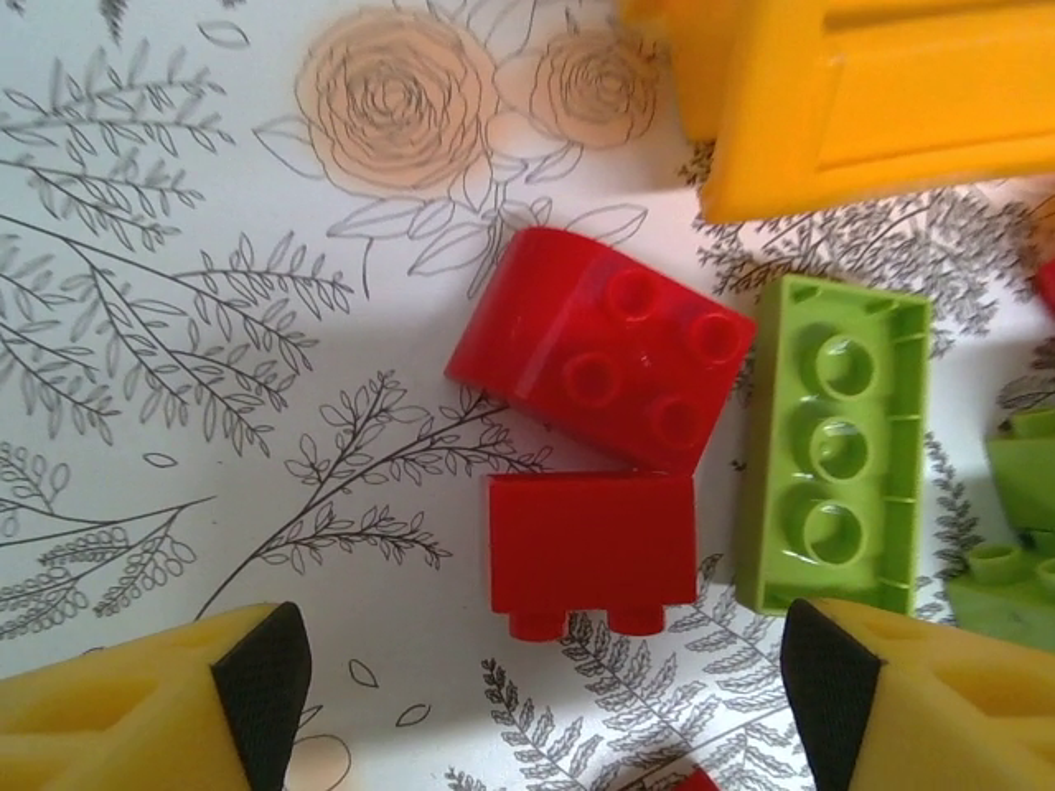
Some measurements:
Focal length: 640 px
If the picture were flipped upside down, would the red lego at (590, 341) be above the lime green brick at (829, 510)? no
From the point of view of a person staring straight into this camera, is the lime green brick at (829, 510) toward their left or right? left
